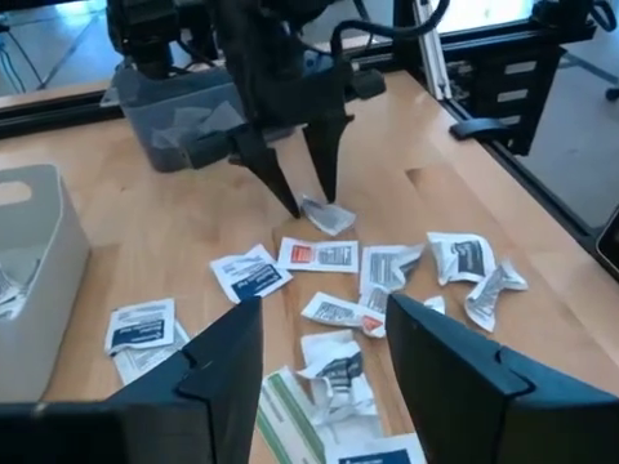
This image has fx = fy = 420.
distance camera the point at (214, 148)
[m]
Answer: about 0.313 meters
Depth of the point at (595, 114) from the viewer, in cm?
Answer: about 214.1 centimeters
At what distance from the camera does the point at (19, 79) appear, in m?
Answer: about 2.992 meters
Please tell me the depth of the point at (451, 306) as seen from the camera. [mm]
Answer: about 294 millimeters
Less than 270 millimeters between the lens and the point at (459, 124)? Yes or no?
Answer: no
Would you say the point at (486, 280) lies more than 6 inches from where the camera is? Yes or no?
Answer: yes
